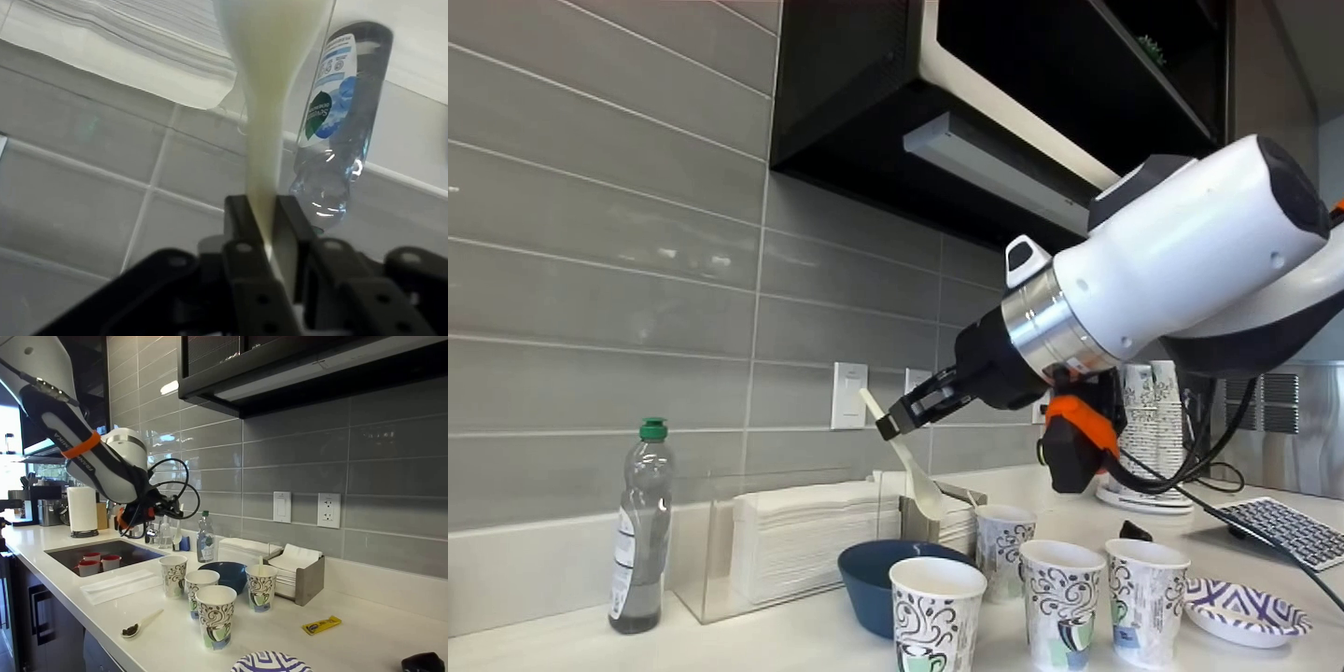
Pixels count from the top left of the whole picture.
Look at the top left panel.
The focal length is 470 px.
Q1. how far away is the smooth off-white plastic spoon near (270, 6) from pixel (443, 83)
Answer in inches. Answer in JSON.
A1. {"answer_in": 17.7}

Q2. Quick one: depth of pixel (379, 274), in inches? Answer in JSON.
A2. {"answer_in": 4.7}

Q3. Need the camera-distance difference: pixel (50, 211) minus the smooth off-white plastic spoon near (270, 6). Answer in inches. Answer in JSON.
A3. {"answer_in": 11.2}

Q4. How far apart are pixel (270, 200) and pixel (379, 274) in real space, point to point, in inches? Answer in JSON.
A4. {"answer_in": 2.1}

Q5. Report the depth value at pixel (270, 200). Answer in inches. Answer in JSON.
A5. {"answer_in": 6.5}

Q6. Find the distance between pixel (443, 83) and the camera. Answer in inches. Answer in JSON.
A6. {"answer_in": 21.7}

